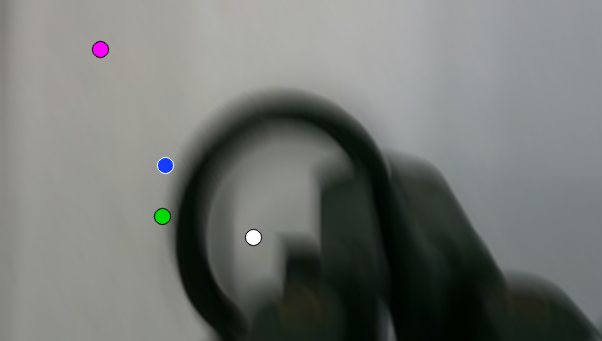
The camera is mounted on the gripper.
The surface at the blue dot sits 12.0 cm from the camera.
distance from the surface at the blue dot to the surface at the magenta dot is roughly 2.8 cm
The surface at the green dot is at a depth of 11.9 cm.
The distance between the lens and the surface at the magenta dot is 12.2 cm.
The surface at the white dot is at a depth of 11.7 cm.
